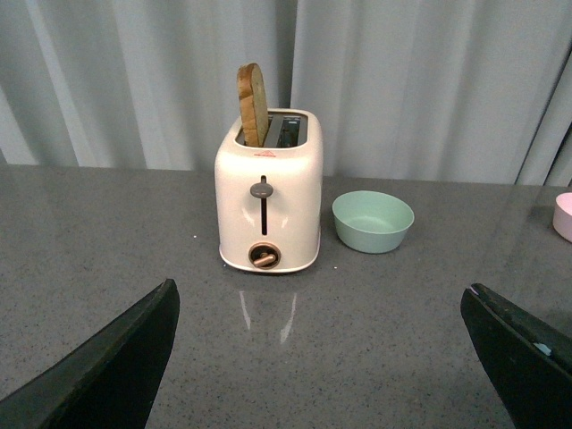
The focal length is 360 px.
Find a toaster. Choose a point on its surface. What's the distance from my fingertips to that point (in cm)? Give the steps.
Where the fingertips would meet: at (316, 294), depth ≈ 10.2 cm
Toaster: at (269, 185), depth ≈ 38.0 cm
Forward = object depth − fingertip depth = 38.0 − 10.2 = 27.8 cm
Right of the fingertips ≈ -2.6 cm
Down from the fingertips ≈ -5.8 cm
Distance = √(forward² + right² + down²) = √(27.8² + (-2.6)² + (-5.8)²) = 28.5 cm
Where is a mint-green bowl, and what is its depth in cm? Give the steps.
Position in the image: (374, 221)
Edges: (335, 222), (412, 222)
Apparent span = 412 − 335 = 77 px
True span ≈ 11.2 cm
Distance = focal length × true span ÷ apparent span = 360 × 11.2 ÷ 77 = 52.4 cm
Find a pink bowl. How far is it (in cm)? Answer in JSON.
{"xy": [563, 210], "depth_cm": 55.2}
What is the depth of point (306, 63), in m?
0.609
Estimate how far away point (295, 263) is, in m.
0.449
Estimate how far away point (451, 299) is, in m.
0.439
